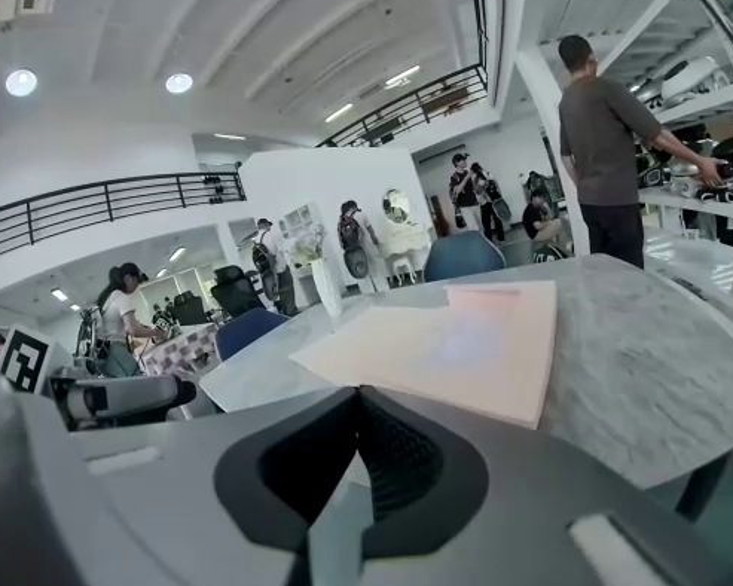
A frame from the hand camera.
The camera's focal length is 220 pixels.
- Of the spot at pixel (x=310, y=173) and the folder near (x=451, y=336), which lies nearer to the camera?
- The folder near (x=451, y=336), by the look of it.
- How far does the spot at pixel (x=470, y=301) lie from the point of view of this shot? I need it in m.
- It's about 0.475m away.
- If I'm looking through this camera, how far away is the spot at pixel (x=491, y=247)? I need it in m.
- 1.120m from the camera.
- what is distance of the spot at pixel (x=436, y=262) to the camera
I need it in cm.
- Depth: 126.8cm.
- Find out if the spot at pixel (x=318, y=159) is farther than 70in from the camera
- Yes.
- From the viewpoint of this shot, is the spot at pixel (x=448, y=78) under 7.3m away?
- Yes.
